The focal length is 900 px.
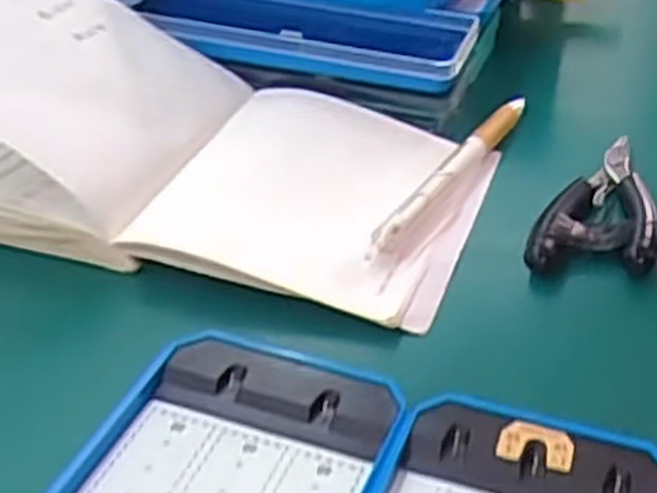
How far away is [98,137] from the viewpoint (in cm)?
38.9

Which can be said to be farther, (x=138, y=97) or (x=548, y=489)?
(x=138, y=97)

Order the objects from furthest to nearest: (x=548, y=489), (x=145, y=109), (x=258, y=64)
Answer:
1. (x=258, y=64)
2. (x=145, y=109)
3. (x=548, y=489)

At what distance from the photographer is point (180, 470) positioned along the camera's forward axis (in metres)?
0.30

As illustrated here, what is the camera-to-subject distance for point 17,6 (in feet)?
1.36

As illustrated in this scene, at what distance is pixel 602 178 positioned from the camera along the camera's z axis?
38.6 centimetres

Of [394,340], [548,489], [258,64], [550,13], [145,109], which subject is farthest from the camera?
[550,13]

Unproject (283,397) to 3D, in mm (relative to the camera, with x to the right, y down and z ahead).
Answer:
(-13, 50, 315)

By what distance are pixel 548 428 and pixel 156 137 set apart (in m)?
0.21

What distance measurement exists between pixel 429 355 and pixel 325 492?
0.249 feet

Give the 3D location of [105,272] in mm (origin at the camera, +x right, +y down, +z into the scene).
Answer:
(-86, 9, 386)

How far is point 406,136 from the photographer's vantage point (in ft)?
1.44

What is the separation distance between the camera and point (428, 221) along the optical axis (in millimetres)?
382

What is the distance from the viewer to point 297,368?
1.054 ft

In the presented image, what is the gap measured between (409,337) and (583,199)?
9.9 cm

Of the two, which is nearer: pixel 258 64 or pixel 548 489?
pixel 548 489

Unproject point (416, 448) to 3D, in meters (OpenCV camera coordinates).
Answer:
(0.029, 0.065, 0.295)

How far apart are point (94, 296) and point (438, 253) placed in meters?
0.14

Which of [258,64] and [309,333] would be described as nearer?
[309,333]

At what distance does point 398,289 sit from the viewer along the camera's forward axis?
14.07 inches

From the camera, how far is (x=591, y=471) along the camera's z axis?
278mm

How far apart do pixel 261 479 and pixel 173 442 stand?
0.03 metres

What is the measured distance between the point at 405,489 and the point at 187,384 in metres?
0.09
